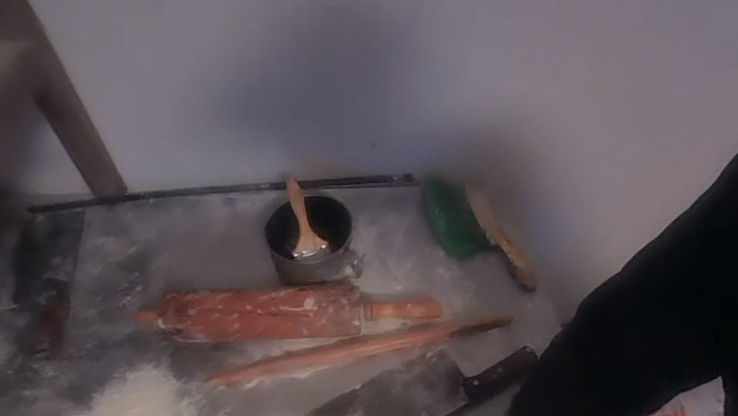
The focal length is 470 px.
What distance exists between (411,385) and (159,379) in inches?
14.92

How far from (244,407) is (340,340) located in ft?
0.552

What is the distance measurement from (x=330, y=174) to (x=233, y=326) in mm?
441

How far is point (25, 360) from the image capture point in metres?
0.732

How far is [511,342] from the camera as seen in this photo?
0.752 metres

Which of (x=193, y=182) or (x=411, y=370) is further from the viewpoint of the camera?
(x=193, y=182)

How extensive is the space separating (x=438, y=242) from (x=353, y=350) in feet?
0.913

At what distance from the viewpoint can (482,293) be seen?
81.1 centimetres

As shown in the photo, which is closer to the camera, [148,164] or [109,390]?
[109,390]

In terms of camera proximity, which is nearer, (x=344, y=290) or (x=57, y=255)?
(x=344, y=290)

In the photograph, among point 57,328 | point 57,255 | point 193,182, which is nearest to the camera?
point 57,328

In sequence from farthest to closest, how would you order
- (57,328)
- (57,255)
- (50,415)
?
1. (57,255)
2. (57,328)
3. (50,415)

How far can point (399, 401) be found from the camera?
676 millimetres

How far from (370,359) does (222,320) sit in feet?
0.758

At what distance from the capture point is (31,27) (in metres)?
0.719

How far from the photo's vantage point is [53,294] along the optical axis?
2.652 feet

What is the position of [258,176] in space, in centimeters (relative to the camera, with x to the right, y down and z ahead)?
(-23.8, -6.7, 101.7)

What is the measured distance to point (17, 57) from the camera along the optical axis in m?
0.730

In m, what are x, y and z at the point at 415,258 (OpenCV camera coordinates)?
(0.086, 0.094, 0.870)

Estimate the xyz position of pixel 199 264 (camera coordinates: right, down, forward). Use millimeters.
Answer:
(-322, 108, 893)

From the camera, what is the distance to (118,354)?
74.3 cm

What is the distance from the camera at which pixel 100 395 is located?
0.695m

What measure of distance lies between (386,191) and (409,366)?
412mm
